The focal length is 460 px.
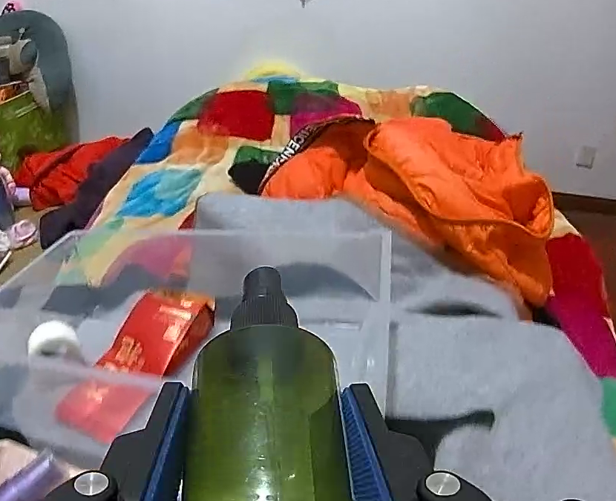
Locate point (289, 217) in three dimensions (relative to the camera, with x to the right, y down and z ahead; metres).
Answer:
(-0.019, -0.035, 0.479)

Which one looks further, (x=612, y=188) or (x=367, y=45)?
(x=612, y=188)

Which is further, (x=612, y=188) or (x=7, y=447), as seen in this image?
(x=612, y=188)

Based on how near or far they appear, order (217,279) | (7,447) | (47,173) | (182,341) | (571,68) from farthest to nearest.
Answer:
(571,68), (47,173), (217,279), (182,341), (7,447)

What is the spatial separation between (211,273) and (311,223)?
0.17 meters

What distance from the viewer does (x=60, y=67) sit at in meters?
1.60

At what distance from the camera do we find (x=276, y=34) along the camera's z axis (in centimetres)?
162.6

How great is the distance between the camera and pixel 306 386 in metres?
0.10

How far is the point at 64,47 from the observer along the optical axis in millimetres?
1603

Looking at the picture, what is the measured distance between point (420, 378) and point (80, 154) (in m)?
1.23

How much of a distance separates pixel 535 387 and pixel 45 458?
298mm

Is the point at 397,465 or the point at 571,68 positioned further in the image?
the point at 571,68

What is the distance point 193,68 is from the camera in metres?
1.72

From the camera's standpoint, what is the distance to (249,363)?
107 millimetres

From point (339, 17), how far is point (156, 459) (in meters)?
1.75

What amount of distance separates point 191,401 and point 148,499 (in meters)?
0.04

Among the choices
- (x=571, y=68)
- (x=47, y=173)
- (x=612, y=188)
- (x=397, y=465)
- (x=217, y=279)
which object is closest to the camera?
(x=397, y=465)

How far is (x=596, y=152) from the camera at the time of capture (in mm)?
1692

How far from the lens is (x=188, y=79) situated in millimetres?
1747

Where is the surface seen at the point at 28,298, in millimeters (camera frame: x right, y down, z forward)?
(-206, 33, 293)

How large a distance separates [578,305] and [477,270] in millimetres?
250

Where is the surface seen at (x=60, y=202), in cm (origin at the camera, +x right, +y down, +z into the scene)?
(-67.7, -14.2, 113.1)

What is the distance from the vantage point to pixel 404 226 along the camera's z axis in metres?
0.51
